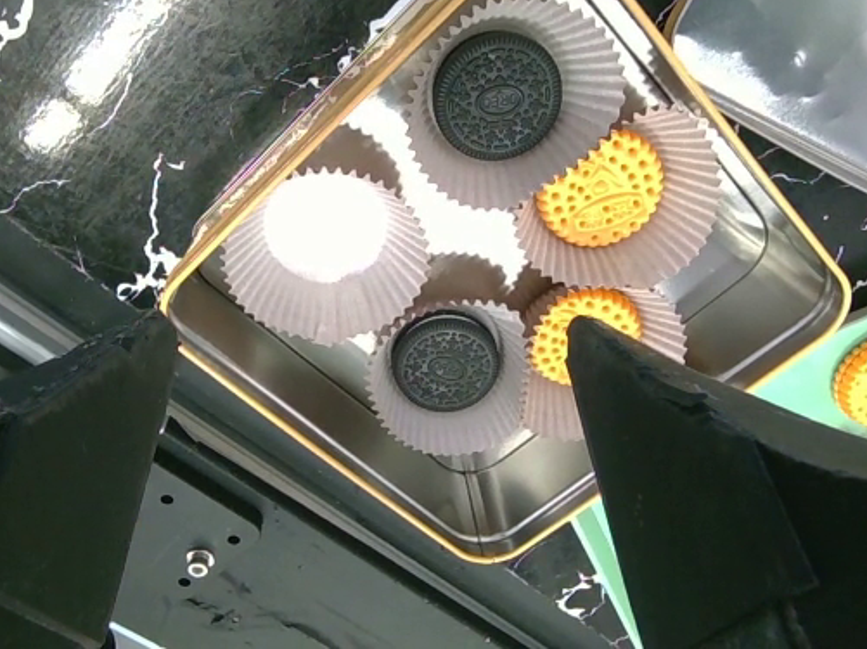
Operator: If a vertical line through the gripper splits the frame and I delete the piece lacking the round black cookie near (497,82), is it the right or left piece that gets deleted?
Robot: left
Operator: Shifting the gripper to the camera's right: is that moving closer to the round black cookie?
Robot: yes
